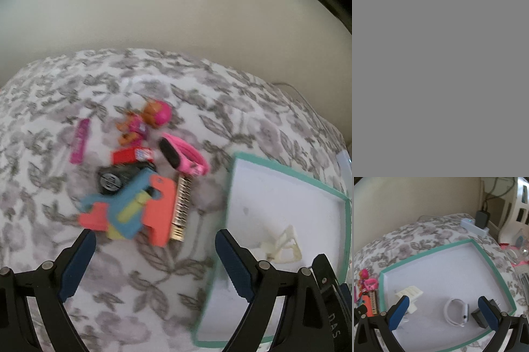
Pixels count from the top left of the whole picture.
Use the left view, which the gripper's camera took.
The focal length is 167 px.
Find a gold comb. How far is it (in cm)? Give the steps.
Pixel: (182, 208)
Edges: (177, 240), (185, 175)
Apparent span = √((185 − 177)² + (240 − 175)²) = 65 px
Real span ≈ 7.2 cm
Depth = focal length × real span / apparent span = 167 × 7.2 / 65 = 18.5 cm
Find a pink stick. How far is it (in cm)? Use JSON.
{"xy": [81, 141], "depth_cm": 22.5}
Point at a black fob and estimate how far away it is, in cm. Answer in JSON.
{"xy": [112, 179], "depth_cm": 17.7}
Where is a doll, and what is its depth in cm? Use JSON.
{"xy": [152, 116], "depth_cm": 20.5}
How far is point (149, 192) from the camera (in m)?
0.168
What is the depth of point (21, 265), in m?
0.169
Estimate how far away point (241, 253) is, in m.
0.080
